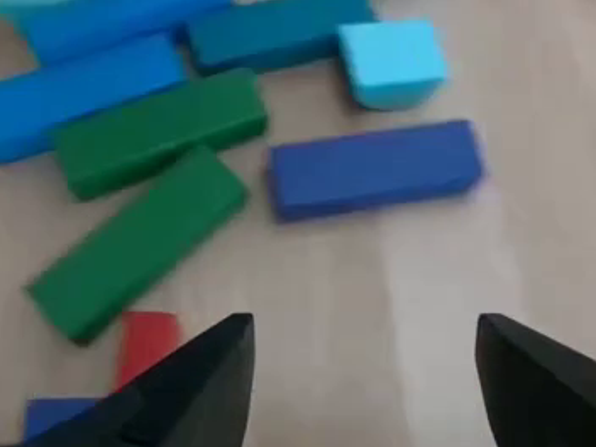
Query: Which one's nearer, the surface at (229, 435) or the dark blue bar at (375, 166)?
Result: surface at (229, 435)
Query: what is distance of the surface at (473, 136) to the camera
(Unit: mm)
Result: 195
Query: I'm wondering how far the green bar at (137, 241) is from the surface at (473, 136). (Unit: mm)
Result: 121
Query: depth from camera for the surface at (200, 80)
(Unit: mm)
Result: 201
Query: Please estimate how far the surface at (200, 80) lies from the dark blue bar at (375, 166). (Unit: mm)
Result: 70
